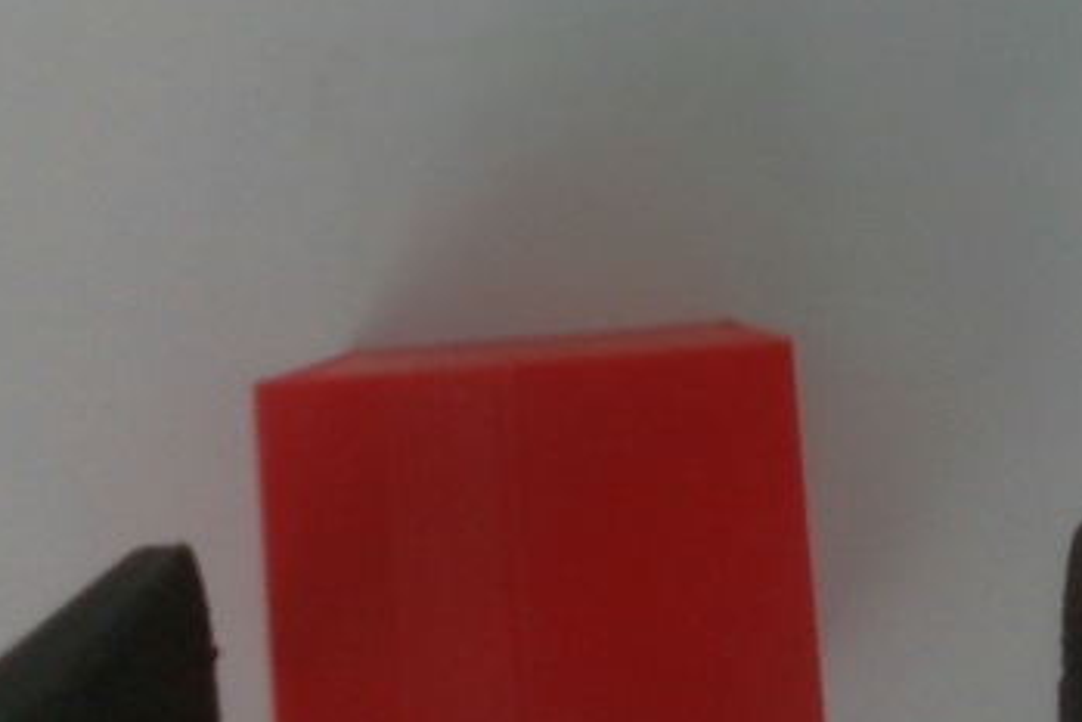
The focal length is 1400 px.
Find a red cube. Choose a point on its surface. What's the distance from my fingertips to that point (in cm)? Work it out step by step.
Where the fingertips would meet: at (667, 616), depth ≈ 11.9 cm
Red cube: at (534, 509), depth ≈ 13.7 cm
Ahead = object depth - fingertip depth = 13.7 - 11.9 = 1.8 cm
Right of the fingertips ≈ -1.2 cm
Down from the fingertips ≈ -0.6 cm
Total distance = √(ahead² + right² + down²) = √(1.8² + (-1.2)² + (-0.6)²) = 2.2 cm
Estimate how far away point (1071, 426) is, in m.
0.176
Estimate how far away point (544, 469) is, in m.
0.138
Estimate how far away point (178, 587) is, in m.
0.109
